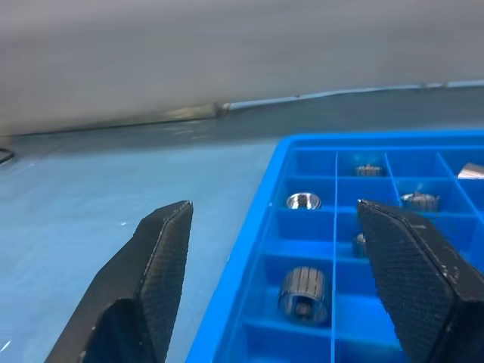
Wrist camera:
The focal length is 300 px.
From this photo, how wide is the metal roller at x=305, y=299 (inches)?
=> 1.3 in or so.
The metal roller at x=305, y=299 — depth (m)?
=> I'd estimate 0.185 m.
